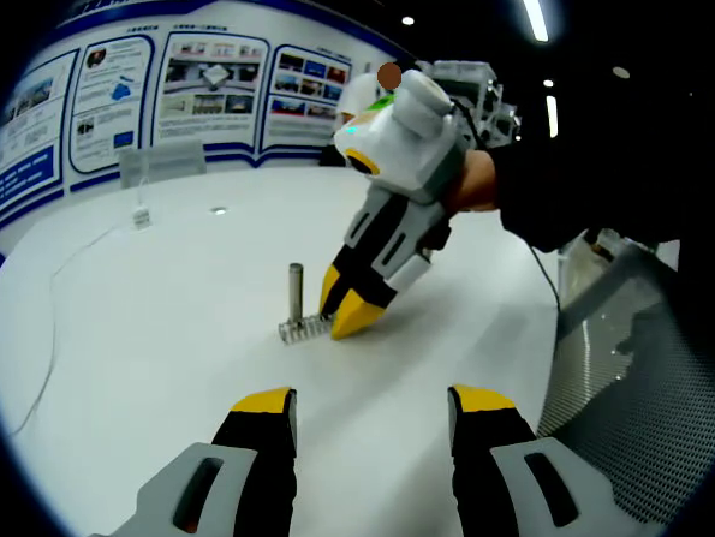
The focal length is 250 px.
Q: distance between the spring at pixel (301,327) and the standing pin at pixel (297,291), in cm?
Just about 3.7 cm.
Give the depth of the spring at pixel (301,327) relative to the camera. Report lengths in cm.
Around 21.3 cm.
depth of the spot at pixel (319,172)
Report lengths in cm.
I'd say 108.1 cm.
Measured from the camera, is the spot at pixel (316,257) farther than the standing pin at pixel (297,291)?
yes
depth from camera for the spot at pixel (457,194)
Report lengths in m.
Somewhere near 0.168 m.
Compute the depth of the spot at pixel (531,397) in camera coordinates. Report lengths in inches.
Somewhere near 6.5 in.
